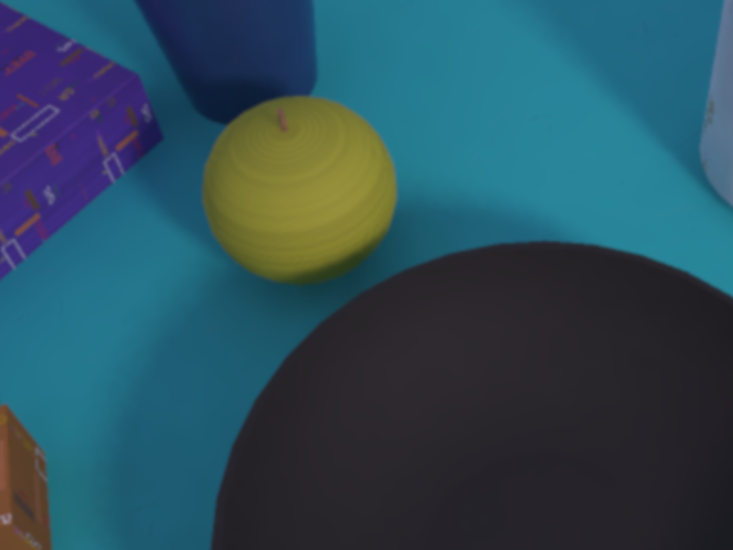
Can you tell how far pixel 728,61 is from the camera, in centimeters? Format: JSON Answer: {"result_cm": 39.2}
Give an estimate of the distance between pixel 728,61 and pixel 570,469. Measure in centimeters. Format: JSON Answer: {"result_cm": 16.3}
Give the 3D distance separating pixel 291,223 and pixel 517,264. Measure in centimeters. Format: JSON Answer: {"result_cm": 8.3}
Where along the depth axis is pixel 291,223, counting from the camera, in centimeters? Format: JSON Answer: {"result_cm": 39.8}
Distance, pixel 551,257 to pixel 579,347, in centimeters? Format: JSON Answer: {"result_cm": 3.6}
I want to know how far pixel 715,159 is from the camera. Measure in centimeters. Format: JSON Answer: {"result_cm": 43.1}
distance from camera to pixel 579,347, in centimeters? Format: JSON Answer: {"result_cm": 39.2}
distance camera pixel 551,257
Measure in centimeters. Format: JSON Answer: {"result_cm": 38.2}
